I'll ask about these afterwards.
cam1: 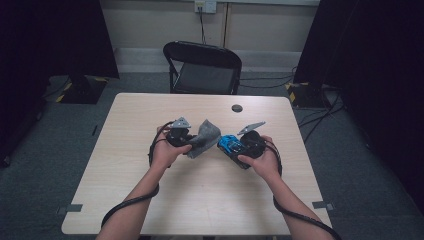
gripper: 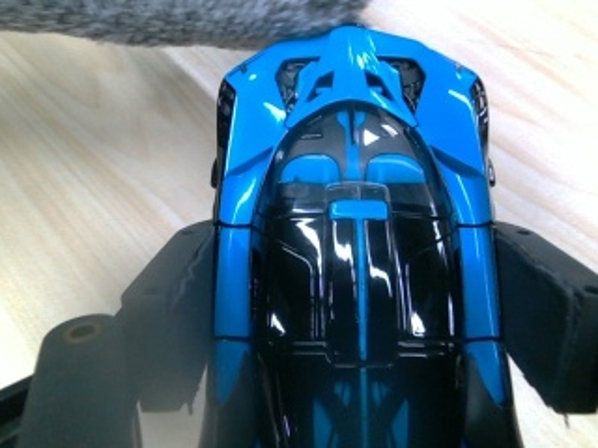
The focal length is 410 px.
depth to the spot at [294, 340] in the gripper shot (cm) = 7
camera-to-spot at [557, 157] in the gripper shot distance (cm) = 17
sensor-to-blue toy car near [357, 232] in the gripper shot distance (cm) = 7
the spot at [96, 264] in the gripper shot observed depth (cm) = 17
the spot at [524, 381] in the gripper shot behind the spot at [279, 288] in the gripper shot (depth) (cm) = 7
